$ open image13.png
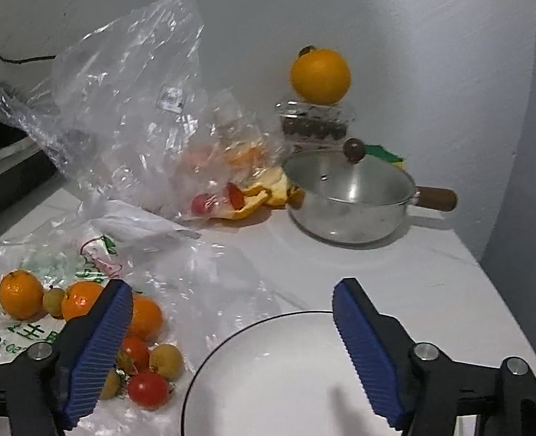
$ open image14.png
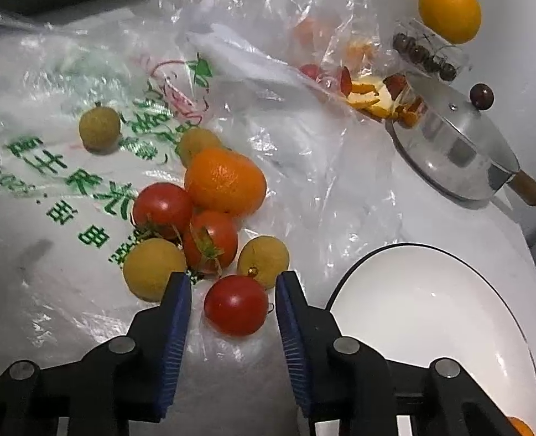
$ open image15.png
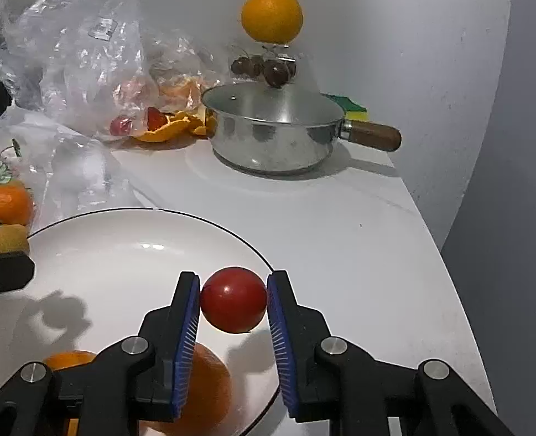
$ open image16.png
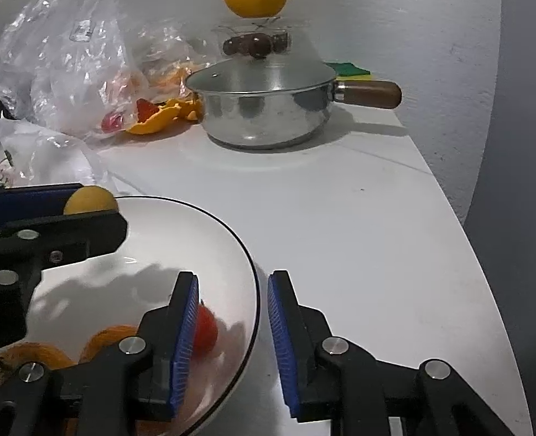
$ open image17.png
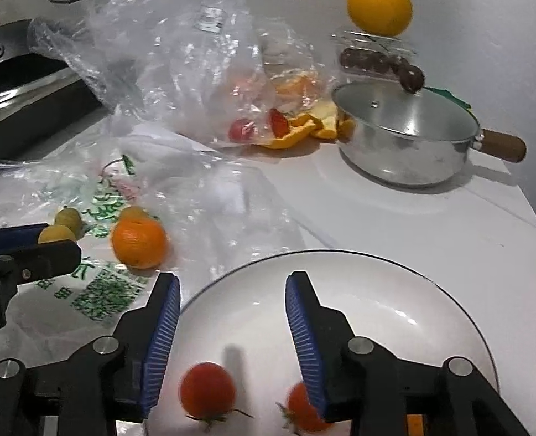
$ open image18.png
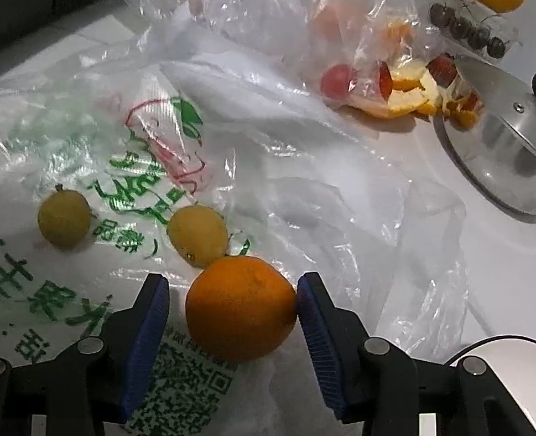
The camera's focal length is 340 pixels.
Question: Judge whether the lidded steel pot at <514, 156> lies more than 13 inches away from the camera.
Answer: no

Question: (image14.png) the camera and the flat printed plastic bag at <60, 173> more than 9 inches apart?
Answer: no

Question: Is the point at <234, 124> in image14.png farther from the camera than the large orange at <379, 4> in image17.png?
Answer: no

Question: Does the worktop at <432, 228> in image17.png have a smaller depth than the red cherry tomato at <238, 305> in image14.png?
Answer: no

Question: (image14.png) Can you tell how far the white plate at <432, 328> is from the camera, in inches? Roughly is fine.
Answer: 7 inches

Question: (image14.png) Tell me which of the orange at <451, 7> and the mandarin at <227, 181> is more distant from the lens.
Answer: the orange

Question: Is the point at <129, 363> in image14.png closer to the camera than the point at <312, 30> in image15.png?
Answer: yes

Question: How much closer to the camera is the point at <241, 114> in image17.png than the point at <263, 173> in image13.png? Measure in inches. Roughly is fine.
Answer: 5 inches

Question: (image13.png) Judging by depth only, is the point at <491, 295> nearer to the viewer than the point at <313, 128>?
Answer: yes

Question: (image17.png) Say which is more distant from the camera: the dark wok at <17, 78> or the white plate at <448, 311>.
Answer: the dark wok

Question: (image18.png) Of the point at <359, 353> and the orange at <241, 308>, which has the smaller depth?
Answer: the point at <359, 353>

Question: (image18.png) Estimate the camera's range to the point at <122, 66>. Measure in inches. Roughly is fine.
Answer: 6 inches

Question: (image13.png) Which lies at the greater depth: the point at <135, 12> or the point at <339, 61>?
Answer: the point at <339, 61>

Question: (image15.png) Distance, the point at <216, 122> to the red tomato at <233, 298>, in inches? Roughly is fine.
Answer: 11 inches

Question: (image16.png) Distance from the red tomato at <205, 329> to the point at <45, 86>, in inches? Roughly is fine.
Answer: 15 inches

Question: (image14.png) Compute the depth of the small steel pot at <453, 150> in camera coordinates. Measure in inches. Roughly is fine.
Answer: 11 inches

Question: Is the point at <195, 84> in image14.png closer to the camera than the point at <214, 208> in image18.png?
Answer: no

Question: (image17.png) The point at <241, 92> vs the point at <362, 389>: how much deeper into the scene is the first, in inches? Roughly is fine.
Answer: 11 inches

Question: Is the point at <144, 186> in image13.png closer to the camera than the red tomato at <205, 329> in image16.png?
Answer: no

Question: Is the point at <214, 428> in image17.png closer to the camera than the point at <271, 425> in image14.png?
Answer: no

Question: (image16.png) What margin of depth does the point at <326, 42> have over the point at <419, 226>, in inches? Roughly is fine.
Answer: 12 inches

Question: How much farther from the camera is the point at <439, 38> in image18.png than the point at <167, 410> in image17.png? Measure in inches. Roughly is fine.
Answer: 7 inches

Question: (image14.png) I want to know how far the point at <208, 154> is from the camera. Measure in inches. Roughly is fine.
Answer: 6 inches

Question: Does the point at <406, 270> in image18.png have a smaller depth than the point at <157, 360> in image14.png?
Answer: no

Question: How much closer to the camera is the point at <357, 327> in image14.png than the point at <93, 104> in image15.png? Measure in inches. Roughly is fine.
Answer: 7 inches

